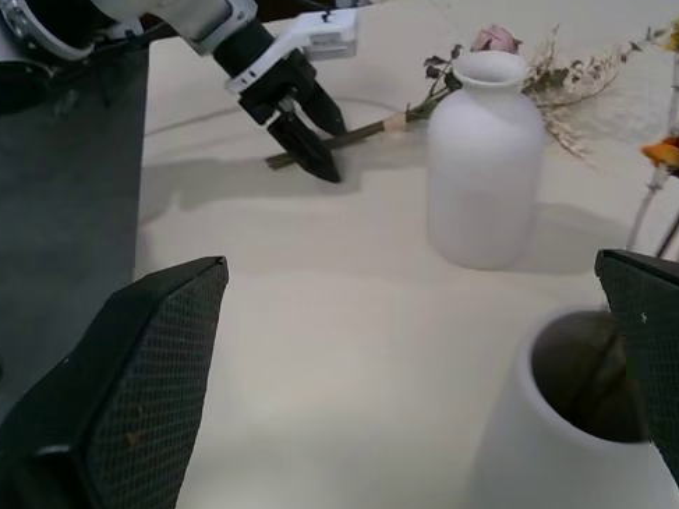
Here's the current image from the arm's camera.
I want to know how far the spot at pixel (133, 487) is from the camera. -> 6.7 centimeters
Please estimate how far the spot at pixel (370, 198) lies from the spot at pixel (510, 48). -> 19.2 centimeters
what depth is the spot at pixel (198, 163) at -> 51.7 centimeters
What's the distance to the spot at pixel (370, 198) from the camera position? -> 45.6 centimeters
